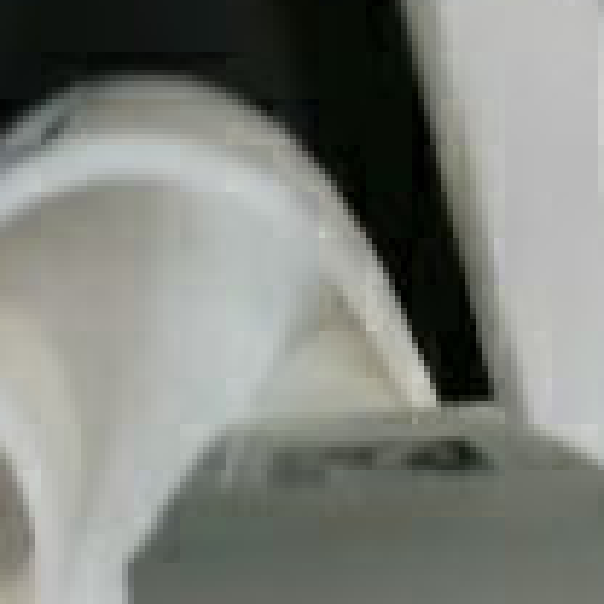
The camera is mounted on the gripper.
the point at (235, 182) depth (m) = 0.138
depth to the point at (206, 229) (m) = 0.148
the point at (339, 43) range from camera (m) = 0.149
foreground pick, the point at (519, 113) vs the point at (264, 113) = point at (519, 113)
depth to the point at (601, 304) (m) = 0.134
